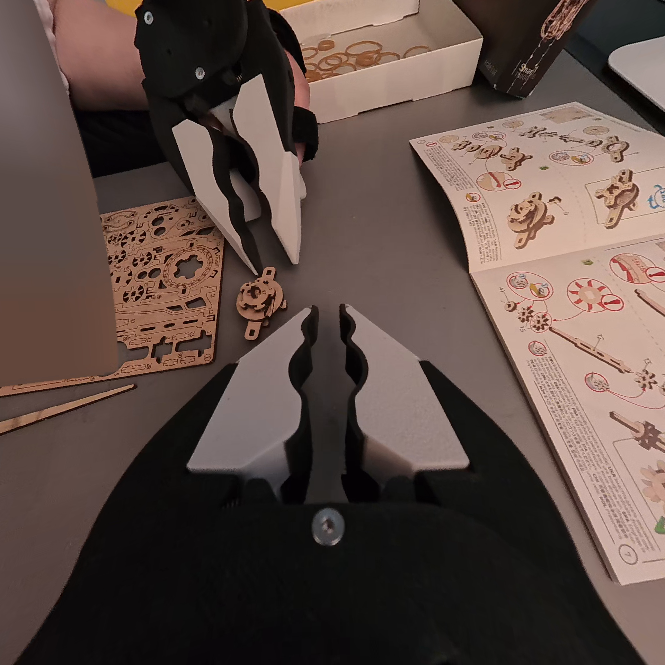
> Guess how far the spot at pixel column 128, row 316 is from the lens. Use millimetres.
The spot at pixel column 128, row 316 sits 200 millimeters from the camera.
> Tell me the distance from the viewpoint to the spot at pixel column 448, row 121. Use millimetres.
The estimated depth of the spot at pixel column 448, row 121 from the camera is 248 millimeters.
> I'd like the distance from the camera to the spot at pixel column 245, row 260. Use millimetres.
Measured from the camera, the spot at pixel column 245, row 260 is 192 millimeters away.
